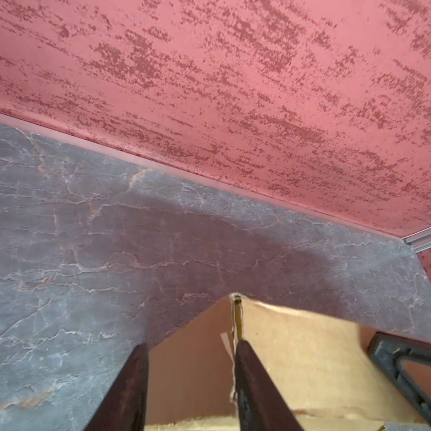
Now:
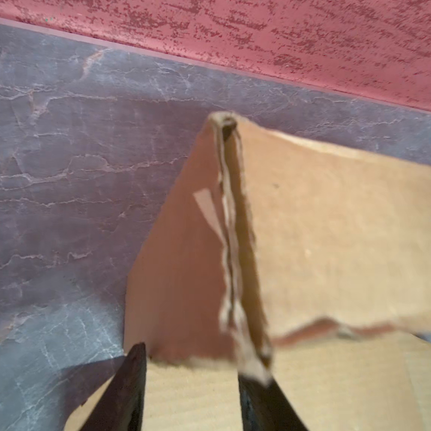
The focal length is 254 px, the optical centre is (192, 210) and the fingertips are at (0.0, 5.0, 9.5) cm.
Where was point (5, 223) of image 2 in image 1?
[58, 302]
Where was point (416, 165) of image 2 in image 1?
[334, 319]
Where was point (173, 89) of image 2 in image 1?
[191, 204]
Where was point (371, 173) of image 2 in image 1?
[306, 325]
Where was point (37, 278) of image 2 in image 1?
[74, 351]
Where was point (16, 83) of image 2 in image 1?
[82, 192]
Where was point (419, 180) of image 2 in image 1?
[335, 329]
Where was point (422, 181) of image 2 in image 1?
[336, 330]
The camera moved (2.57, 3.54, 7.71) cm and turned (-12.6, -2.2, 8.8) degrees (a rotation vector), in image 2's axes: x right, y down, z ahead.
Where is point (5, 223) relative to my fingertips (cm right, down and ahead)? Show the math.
Match in image 1: (58, 302)
Lens distortion: small
Corrected for the turn = (58, 302) rotated by (12.6, 2.2, -8.8) degrees = (88, 259)
Disparity in x = 88 - 5 = 83 px
Pixels from centre = 88 - 192 = -104 px
Depth = (focal length × move right - pixels from centre × move ahead) / disparity = (254 × 2.57 - (-104) × 7.71) / 83 = (652.78 - (-801.84)) / 83 = 1454.62 / 83 = 17.5 cm
Right of the camera = (x - centre x) × depth / focal length = (5 - 192) × 17.5 / 254 = -12.9 cm
Down from the camera = (y - centre y) × depth / focal length = (223 - 210) × 17.5 / 254 = 0.9 cm
Offset = (right, down, depth) - fingertips = (-12.9, 0.9, 17.5) - (0.0, 5.0, 9.5) = (-12.9, -4.1, 8.0) cm
Between the fingers? no
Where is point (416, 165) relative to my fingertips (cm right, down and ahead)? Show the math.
Match in image 1: (334, 319)
Lens distortion: small, but non-square pixels can throw off triangulation
Estimated depth ≈ 9.0 cm
Right of the camera = (x - centre x) × depth / focal length = (416 - 192) × 9.0 / 254 = 7.9 cm
Down from the camera = (y - centre y) × depth / focal length = (165 - 210) × 9.0 / 254 = -1.6 cm
Offset = (right, down, depth) - fingertips = (7.9, -1.6, 9.0) - (0.0, 5.0, 9.5) = (7.9, -6.6, -0.5) cm
Between the fingers? no
